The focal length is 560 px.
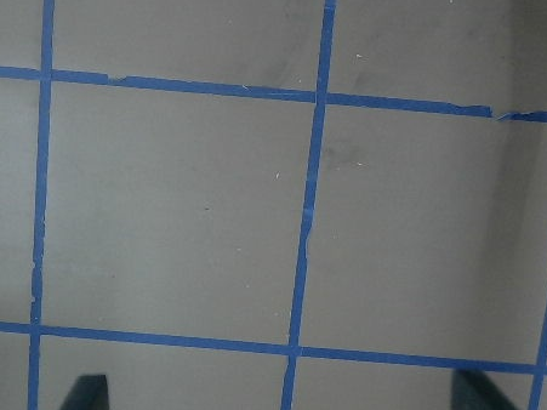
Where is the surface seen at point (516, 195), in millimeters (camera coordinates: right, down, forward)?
(221, -9, 530)

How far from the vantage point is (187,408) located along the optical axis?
0.55 metres

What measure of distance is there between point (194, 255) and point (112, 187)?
98 mm

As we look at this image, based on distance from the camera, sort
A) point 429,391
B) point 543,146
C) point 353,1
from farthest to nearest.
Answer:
point 429,391 → point 543,146 → point 353,1

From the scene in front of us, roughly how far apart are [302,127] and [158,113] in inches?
5.11

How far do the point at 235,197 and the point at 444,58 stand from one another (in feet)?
0.73

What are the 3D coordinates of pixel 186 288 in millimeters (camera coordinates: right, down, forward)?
(-82, 78, 527)

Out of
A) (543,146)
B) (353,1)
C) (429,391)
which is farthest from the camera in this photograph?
(429,391)

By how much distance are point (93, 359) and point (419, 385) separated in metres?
0.31

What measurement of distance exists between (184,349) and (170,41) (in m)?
0.29

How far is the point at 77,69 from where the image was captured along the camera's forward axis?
0.48m

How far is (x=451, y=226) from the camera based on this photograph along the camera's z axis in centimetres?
53.2

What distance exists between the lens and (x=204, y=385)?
54.6cm

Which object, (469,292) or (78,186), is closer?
(78,186)

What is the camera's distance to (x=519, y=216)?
21.02 inches

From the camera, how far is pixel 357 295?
1.767 ft

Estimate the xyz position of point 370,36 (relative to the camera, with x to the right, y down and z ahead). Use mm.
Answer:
(85, -147, 494)

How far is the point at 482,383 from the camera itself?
0.14 meters

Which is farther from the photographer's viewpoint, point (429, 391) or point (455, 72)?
point (429, 391)

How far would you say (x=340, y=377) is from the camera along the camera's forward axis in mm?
553

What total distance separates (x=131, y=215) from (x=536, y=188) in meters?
0.37

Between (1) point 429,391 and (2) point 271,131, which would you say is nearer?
(2) point 271,131

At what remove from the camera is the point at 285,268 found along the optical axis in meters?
0.53
